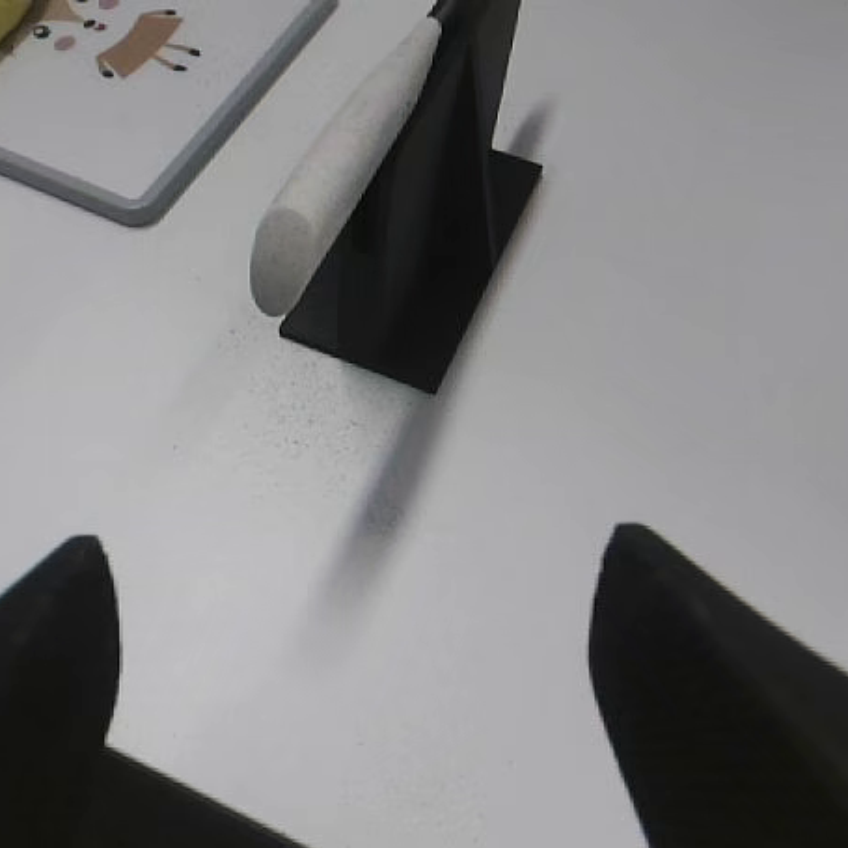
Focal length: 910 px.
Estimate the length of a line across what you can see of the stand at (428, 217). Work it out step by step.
True span ≈ 16.2 cm
Edge pixels: (356, 362), (510, 55)
Apparent span = √((510 - 356)² + (362 - 55)²) = 343 px
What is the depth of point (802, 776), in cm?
7.0
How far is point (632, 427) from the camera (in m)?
0.40
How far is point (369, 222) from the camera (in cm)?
33.2
